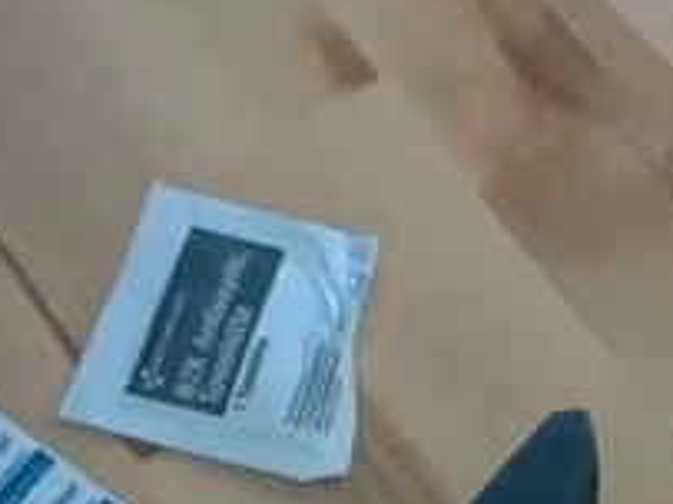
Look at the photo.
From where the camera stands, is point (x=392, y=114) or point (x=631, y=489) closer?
It looks like point (x=631, y=489) is nearer.

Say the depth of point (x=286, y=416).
Maybe 216 mm.

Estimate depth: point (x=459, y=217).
Maybe 232 mm.

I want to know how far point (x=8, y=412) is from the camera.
Roughly 221 mm.

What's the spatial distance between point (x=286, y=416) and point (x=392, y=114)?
It comes to 71 mm.

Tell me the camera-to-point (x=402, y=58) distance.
248 mm or so.

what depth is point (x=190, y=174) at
About 239 mm from the camera.

